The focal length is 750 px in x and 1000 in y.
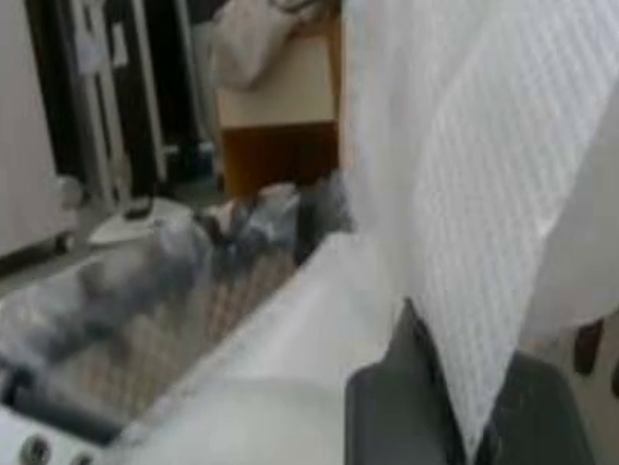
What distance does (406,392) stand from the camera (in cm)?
10.7

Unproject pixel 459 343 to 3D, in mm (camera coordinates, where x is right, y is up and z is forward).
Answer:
(22, -12, 106)

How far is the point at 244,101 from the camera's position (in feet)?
6.285

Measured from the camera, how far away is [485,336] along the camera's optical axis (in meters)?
0.106

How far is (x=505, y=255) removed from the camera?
0.106m

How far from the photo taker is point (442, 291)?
106 millimetres

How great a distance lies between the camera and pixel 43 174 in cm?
251.8

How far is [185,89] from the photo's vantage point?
3.199 m

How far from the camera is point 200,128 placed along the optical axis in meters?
3.173

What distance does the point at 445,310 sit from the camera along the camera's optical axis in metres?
0.106

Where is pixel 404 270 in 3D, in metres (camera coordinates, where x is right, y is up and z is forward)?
(0.016, -0.005, 0.122)
